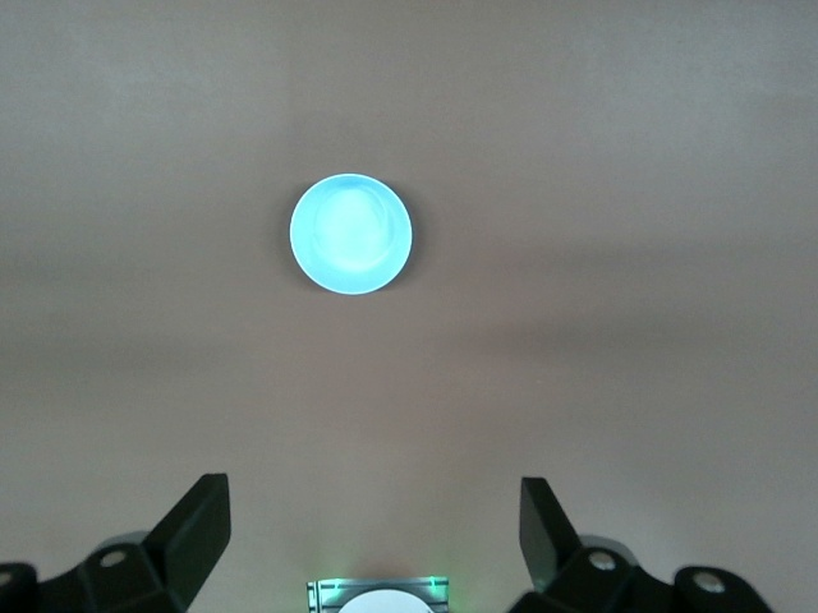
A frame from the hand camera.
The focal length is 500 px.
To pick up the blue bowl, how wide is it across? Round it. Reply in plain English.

Looks like 12 cm.

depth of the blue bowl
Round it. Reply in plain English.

Somewhere near 53 cm.

